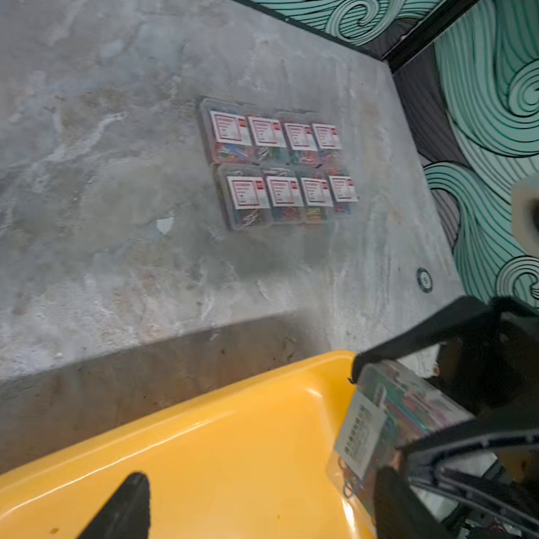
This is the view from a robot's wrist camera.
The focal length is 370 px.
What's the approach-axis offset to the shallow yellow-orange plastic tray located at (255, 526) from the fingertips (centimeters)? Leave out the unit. 12.7
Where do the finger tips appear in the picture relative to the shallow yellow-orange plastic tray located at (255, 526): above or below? above
